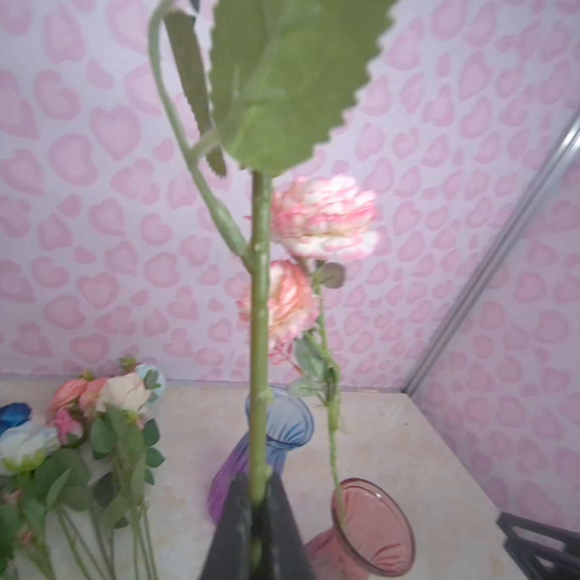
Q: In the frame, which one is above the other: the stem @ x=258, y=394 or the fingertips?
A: The stem @ x=258, y=394 appears above the fingertips in the frame.
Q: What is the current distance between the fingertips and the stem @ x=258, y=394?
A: The gap is 3.0 cm.
